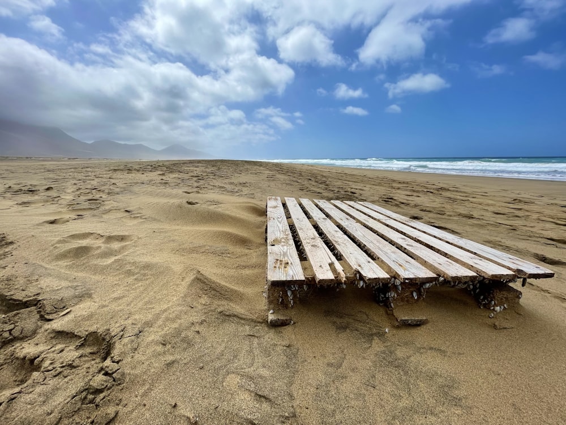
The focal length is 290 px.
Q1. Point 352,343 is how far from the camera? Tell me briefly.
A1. Maybe 1.12 m.

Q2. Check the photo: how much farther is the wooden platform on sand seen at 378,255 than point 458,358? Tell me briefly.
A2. 0.31 m.

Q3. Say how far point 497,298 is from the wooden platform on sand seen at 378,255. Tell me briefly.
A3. My estimate is 0.52 m.

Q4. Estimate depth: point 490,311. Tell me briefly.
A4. Around 1.26 m.

